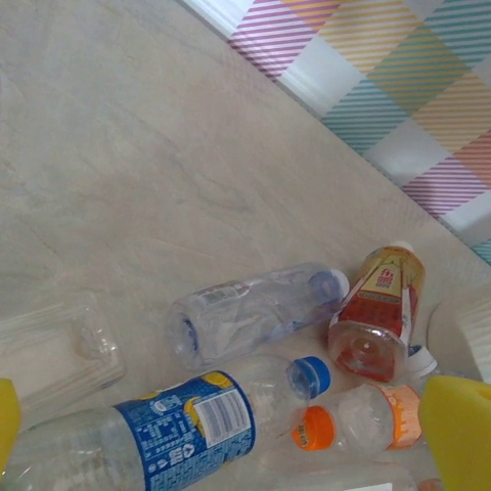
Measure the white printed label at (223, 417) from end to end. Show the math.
True size ≈ 2.5 cm
Edge pixels: (215, 397), (231, 437)
Size in the image = √((231 - 215)² + (437 - 397)²) = 43 px
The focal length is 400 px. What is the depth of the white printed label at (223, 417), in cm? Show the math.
Distance from the camera = focal length × true size / size in the image = 400 × 2.5 / 43 = 23.3 cm
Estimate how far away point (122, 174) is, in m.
0.352
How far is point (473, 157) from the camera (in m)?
0.570
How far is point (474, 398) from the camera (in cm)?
7.6
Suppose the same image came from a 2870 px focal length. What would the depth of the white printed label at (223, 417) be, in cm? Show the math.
Distance from the camera = focal length × true size / size in the image = 2870 × 2.5 / 43 = 166.9 cm
